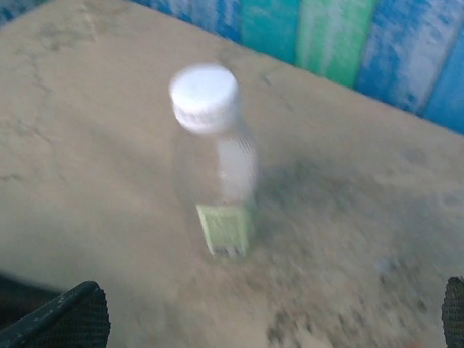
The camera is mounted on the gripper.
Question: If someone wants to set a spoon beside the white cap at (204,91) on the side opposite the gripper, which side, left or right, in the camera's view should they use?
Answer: left

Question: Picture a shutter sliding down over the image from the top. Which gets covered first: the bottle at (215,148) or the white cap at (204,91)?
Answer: the white cap

